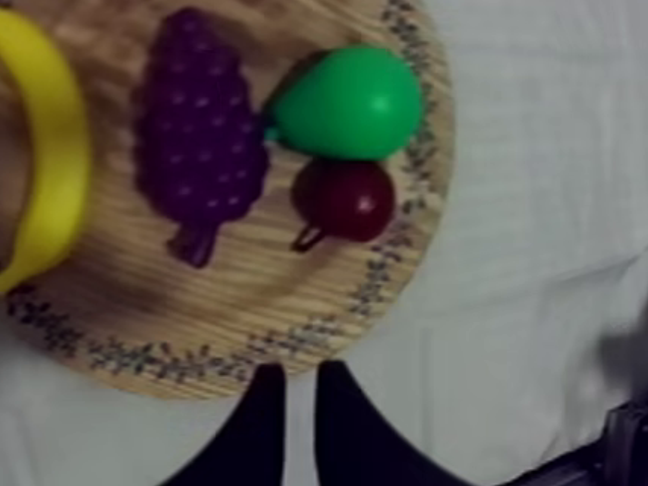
The surface at (150, 476) has a depth from the camera of 13.9 in.
Looking through the camera, the surface at (478, 32) is about 15.6 in away.
Of the surface at (534, 181) and the surface at (316, 178), the camera is closer to the surface at (316, 178).
The distance from the camera to the surface at (340, 56) comes out to 12.3 in.
